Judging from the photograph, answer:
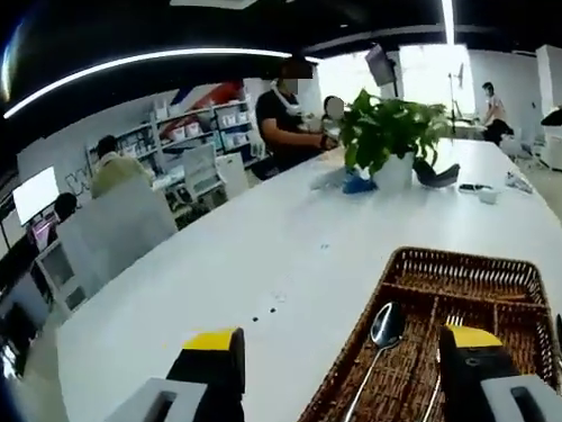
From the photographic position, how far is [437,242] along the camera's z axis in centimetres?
40.5

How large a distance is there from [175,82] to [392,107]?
16.149 feet

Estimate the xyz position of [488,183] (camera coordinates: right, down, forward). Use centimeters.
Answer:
(71.1, -11.5, 59.2)

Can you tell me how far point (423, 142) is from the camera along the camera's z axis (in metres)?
0.554

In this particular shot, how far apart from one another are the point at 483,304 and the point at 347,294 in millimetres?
214

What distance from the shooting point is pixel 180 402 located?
5.4 cm

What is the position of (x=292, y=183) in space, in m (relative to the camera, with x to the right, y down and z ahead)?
(0.050, -0.117, 1.028)

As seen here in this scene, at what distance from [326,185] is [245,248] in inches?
17.27

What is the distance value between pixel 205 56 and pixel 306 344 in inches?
204.79

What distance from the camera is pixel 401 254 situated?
347 mm

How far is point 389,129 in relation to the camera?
1.898 feet

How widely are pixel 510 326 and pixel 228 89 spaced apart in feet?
19.482

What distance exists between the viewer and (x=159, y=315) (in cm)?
42.1

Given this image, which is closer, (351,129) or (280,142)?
(351,129)

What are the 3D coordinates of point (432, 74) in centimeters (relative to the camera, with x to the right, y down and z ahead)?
(304.8, -309.7, 376.9)

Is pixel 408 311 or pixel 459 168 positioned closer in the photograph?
pixel 408 311

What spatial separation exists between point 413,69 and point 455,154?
459.3 cm

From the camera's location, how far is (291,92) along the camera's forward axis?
4.819ft

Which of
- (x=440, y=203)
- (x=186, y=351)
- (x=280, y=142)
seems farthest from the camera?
(x=280, y=142)

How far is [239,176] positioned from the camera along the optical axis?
3.013m

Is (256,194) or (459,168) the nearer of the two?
(459,168)

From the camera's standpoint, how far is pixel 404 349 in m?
0.226

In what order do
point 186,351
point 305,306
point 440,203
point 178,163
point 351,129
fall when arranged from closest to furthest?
point 186,351 → point 305,306 → point 440,203 → point 351,129 → point 178,163
